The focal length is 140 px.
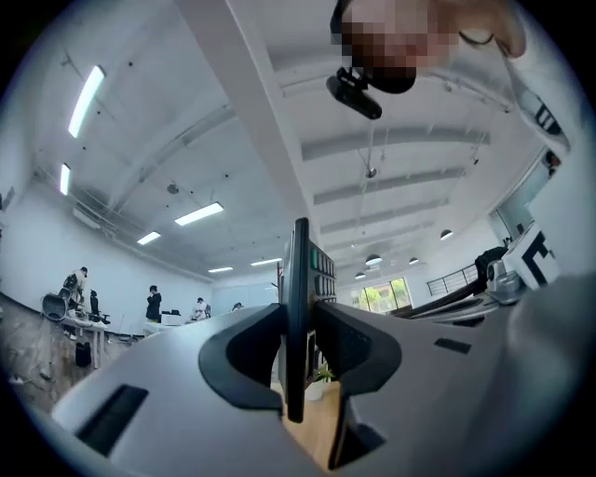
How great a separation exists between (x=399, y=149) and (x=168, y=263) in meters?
8.310

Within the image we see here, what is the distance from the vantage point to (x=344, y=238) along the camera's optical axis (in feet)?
18.968

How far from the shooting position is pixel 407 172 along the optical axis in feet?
10.435

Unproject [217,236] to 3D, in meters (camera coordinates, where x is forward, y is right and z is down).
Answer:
(4.655, -2.798, -0.018)

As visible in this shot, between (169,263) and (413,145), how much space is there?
8.391 meters

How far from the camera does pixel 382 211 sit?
4.568 metres

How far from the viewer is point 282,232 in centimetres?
501.4

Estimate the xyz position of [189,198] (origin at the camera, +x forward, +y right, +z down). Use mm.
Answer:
(3022, -2698, -959)

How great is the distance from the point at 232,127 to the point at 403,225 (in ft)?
23.139

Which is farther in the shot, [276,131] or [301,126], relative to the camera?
[301,126]

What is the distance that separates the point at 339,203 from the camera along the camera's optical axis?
4040mm

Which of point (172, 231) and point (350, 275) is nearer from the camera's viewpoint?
point (172, 231)

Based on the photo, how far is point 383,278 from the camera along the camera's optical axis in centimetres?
679.3

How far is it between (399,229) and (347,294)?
4.169 metres

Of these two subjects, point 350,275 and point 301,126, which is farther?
point 350,275

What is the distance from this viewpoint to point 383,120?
1.954 m

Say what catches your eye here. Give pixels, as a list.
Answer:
- calculator [298,279]

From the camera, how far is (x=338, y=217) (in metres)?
4.695
